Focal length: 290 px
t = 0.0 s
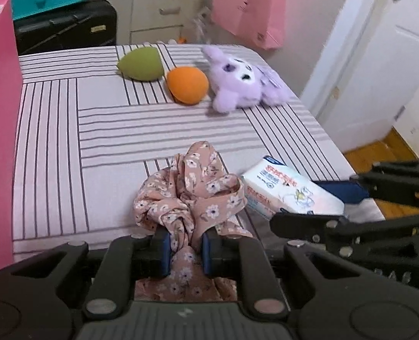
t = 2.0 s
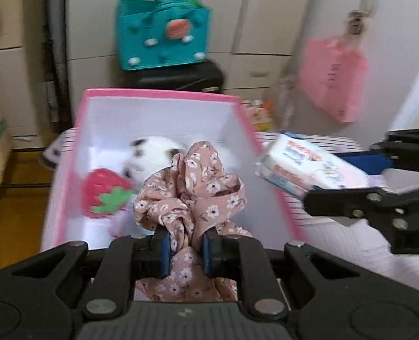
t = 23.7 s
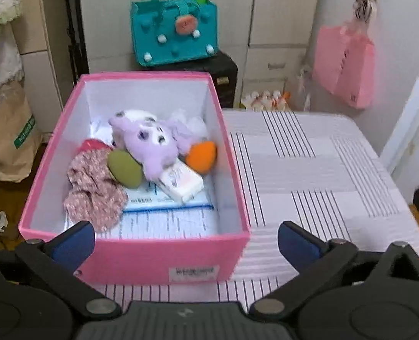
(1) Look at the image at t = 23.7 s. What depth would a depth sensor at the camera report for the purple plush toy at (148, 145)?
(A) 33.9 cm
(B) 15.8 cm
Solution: A
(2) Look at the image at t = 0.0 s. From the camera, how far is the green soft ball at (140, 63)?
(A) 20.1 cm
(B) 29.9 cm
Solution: B
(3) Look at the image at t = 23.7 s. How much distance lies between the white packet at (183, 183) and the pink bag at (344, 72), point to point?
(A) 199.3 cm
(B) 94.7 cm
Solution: B
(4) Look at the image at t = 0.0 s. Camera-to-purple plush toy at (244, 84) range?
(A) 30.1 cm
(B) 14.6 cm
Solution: A
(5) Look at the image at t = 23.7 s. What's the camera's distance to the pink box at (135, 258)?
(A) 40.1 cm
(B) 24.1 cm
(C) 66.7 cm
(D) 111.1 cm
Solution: B
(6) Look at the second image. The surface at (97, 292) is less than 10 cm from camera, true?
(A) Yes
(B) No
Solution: A
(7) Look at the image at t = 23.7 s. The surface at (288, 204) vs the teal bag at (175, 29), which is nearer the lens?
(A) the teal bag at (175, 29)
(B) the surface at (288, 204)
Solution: B
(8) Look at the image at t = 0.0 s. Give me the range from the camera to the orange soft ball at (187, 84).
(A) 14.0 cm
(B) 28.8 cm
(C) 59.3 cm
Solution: B
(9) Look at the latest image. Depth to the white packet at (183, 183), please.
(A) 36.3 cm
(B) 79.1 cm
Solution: A
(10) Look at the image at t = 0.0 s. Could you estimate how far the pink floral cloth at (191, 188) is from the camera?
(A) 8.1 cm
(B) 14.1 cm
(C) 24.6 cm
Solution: B
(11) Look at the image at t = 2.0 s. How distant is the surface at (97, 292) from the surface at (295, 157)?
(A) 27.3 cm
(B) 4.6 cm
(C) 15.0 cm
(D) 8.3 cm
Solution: C
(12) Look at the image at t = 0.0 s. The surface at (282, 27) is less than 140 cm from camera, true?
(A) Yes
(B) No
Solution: A
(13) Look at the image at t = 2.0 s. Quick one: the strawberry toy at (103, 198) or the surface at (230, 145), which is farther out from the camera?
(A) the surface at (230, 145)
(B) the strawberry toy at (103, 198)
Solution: A
